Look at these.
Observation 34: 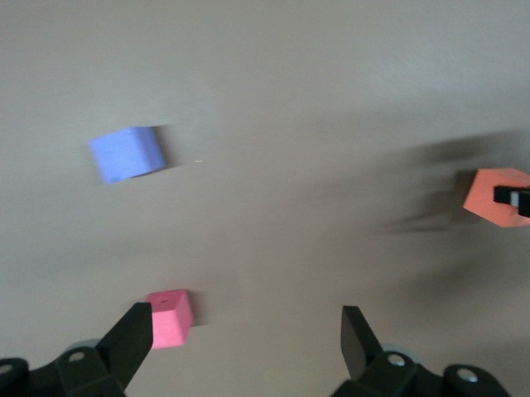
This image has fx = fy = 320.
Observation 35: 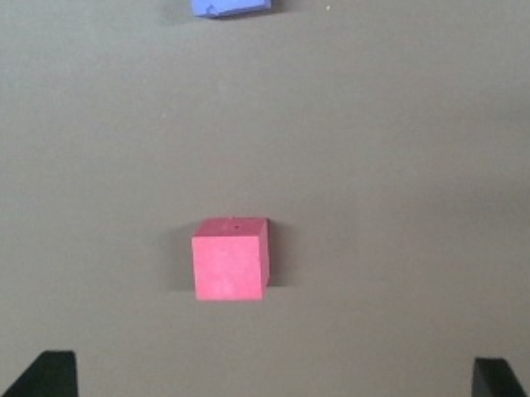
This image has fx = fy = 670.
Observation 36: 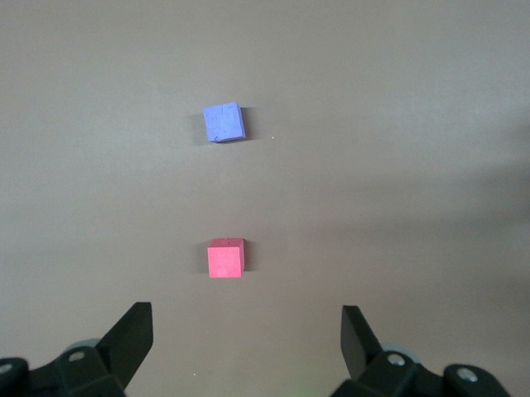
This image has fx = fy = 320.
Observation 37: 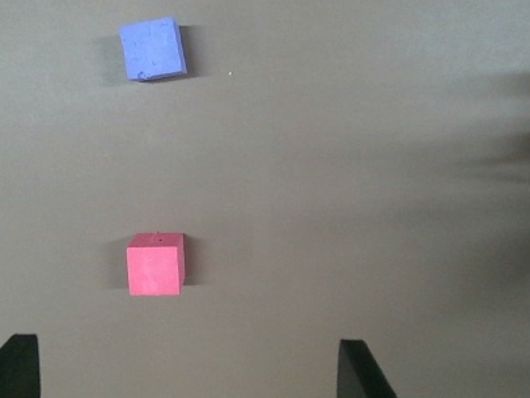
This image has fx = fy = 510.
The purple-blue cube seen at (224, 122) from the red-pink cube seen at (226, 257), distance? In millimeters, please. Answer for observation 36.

244 mm

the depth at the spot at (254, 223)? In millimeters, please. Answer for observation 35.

636 mm

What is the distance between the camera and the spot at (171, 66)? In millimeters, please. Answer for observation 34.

430 mm

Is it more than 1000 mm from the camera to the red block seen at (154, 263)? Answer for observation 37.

no

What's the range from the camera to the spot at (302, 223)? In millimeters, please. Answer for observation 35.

649 mm

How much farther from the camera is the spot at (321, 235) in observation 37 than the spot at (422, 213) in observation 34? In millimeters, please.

172 mm

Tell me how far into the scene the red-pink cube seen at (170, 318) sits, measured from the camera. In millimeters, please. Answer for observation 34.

459 mm

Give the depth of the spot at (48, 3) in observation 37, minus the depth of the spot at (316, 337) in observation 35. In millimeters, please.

-98 mm

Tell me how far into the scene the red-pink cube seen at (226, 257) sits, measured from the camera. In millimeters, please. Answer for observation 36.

594 mm

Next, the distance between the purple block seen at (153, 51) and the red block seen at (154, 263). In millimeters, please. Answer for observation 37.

242 mm

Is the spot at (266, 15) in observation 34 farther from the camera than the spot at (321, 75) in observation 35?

no

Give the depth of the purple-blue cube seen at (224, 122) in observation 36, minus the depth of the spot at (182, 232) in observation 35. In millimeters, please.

-107 mm

